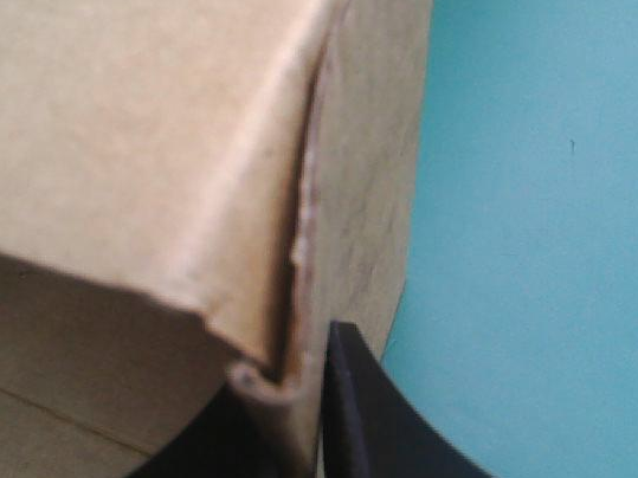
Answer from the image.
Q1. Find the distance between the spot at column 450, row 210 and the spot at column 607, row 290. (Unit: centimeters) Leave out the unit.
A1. 6.9

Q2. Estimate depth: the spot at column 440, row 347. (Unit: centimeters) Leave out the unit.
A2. 23.6

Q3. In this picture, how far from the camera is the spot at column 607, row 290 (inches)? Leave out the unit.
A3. 9.4

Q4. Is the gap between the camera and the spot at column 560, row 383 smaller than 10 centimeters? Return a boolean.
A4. False

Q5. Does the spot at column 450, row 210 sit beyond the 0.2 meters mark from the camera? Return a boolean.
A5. True

